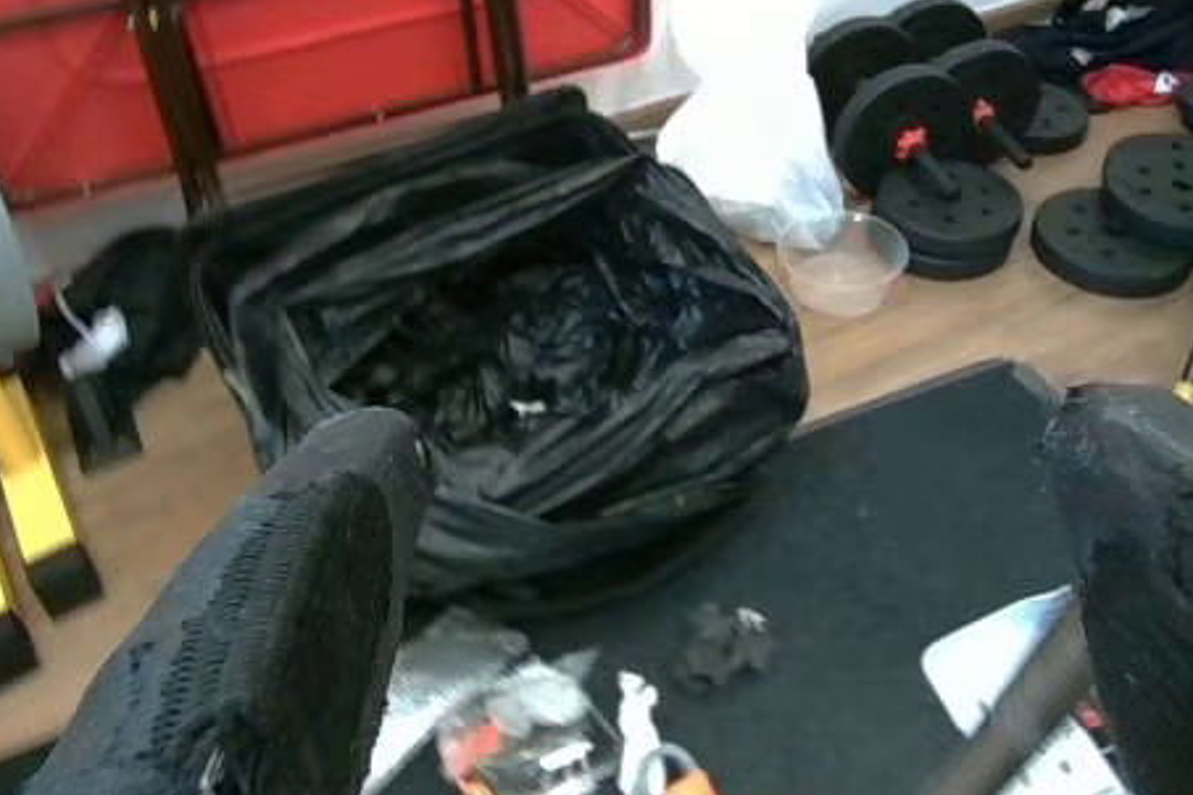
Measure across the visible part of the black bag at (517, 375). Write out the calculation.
Real size ~ 47.2 cm
Edges: (429, 142), (598, 588)
Size in the image = sqrt((598 - 429)**2 + (588 - 142)**2) = 477 px
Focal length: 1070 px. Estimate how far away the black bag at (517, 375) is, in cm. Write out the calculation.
Distance = focal length * real size / size in the image = 1070 * 47.2 / 477 = 105.9 cm
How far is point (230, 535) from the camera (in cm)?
7.6
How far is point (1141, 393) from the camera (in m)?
0.10
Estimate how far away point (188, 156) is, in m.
1.21
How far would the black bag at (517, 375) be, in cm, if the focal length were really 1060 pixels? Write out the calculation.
Distance = focal length * real size / size in the image = 1060 * 47.2 / 477 = 104.9 cm
